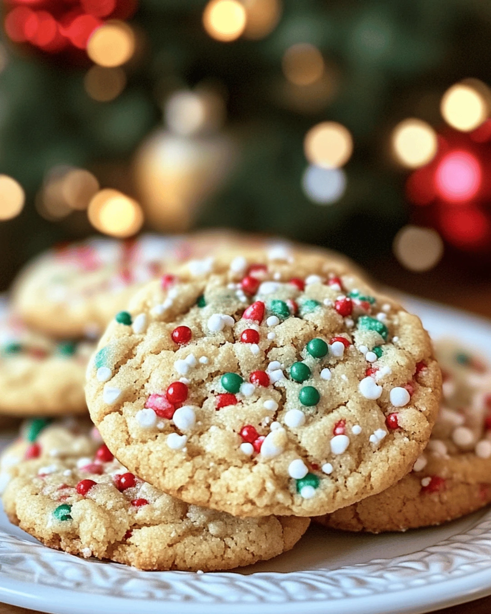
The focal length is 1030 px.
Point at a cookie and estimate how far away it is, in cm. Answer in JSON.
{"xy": [265, 385], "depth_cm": 23.1}
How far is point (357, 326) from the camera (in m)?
0.241
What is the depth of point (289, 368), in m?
0.233
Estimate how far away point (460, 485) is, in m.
0.241
